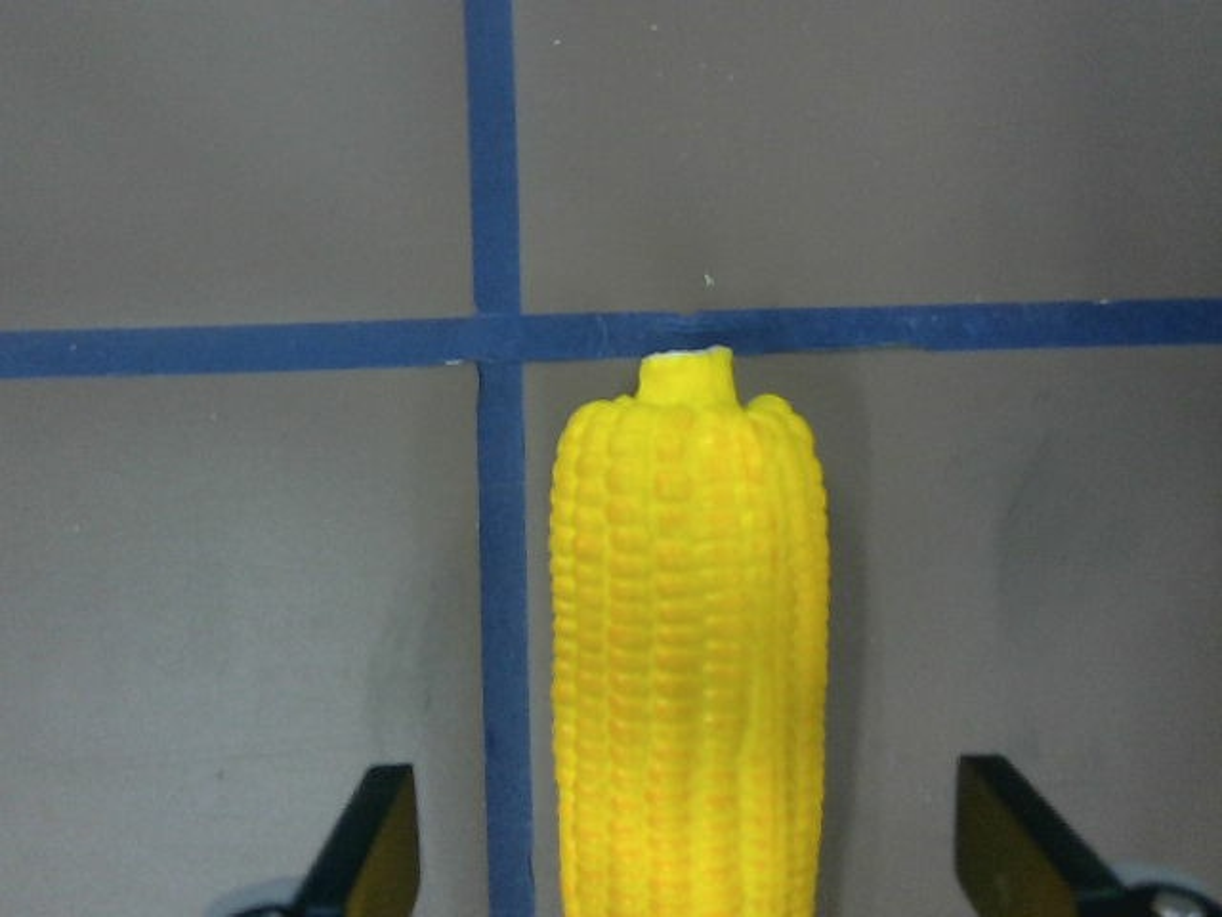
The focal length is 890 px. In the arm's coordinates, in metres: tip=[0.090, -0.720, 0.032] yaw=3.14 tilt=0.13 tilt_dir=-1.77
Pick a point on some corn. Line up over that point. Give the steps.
Corn: pixel (690, 505)
Where the gripper would land: (680, 781)
Offset right in the picture ≈ 0.001 m
Offset up in the picture ≈ 0.050 m
Picture right, in the arm's axes = (cos(yaw), sin(yaw)) = (cos(3.14), sin(3.14)) = (-1.000, 0.002)
Picture up, in the arm's axes = (-sin(yaw), cos(yaw)) = (-0.002, -1.000)
Move = offset right × picture right + offset up × picture up = 0.001 × (-1.000, 0.002) + 0.050 × (-0.002, -1.000) = (-0.001, -0.050) m
Goal = tip + move = (0.090, -0.720) + (-0.001, -0.050) = (0.089, -0.770) m
Distance to move = √((-0.001)² + (-0.050)²) = 0.050 m
Lined up before moving (within 0.02 m)? 0.050 ≥ 0.02, so no
